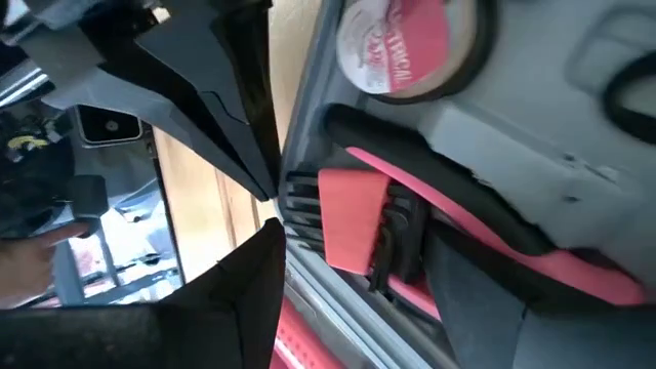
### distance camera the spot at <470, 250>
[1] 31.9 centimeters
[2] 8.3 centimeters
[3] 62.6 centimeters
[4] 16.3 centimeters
2

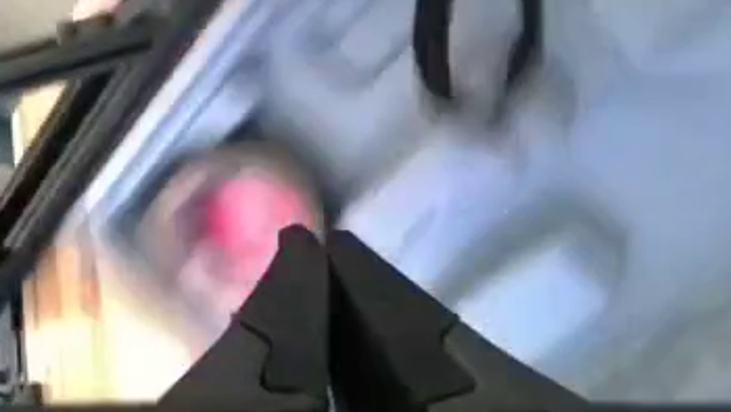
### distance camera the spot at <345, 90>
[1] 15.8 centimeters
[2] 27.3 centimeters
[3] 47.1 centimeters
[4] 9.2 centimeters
2

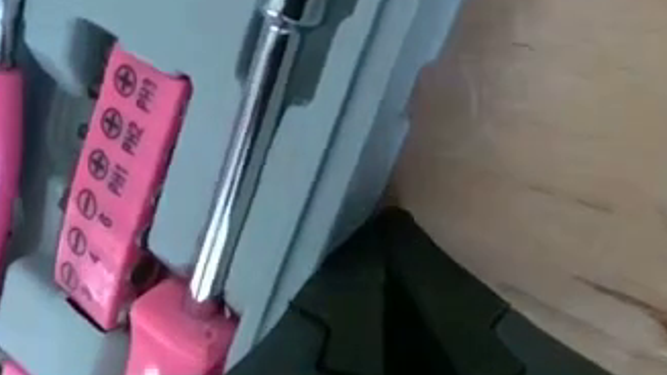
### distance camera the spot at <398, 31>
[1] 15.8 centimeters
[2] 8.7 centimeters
2

